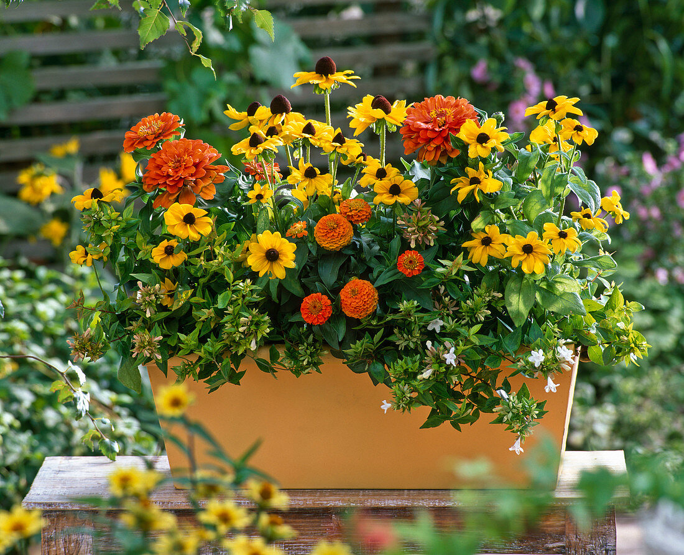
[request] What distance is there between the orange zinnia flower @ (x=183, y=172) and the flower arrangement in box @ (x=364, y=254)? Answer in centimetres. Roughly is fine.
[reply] 22 centimetres
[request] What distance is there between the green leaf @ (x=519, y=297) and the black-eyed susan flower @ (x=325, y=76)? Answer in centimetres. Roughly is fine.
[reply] 33 centimetres
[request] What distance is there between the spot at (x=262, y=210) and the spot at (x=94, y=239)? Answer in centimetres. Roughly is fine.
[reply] 20 centimetres
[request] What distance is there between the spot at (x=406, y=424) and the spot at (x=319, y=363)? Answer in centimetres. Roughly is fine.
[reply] 13 centimetres
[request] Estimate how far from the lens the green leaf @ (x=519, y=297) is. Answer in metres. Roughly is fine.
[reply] 1.01 metres
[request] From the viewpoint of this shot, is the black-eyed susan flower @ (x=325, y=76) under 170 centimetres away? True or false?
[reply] true
